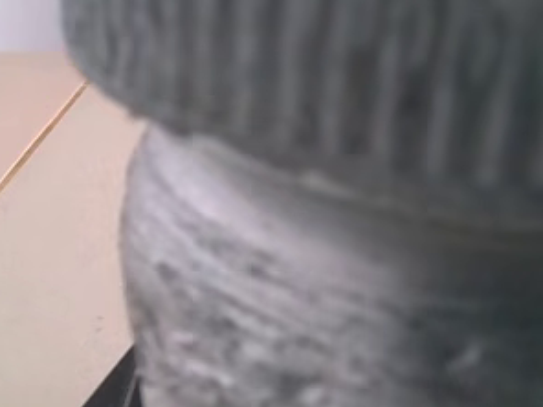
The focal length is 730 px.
> the spot at [32, 354] further from lens than the spot at [285, 288]
Format: JSON
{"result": true}
> Where along the depth axis is the spot at [538, 109], counting from the camera? I need it in metres. Format: JSON
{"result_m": 0.049}
> Please estimate how far the spot at [538, 109] lies from the spot at [32, 354]. I need it in metres. Format: JSON
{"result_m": 0.302}
> For the log: distance between the spot at [285, 288] and the spot at [450, 341]? I need it in metres. Format: JSON
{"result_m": 0.014}
> How far is the spot at [257, 281] from me, looking through this camera? I need it in metres. Format: JSON
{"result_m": 0.062}
